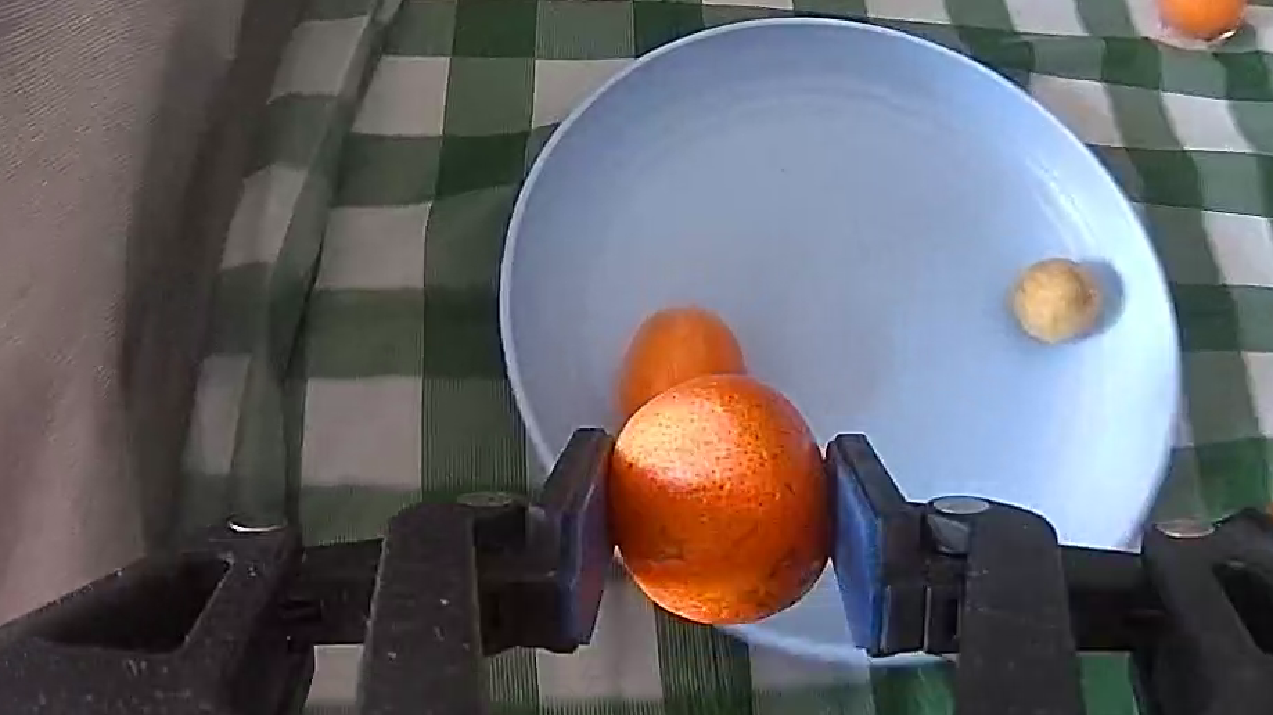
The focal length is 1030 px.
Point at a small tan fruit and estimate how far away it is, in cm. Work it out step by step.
Position in the image: (1060, 298)
Opposite edges: (1056, 258), (1056, 342)
Apparent size = 342 - 258 = 84 px
Actual size ≈ 2.5 cm
Distance from the camera = focal length × actual size / apparent size = 1030 × 2.5 / 84 = 30.7 cm
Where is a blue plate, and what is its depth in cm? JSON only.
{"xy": [852, 191], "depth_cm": 31.3}
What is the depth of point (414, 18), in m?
0.329
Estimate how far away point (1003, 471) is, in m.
0.274
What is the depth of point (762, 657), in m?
0.243
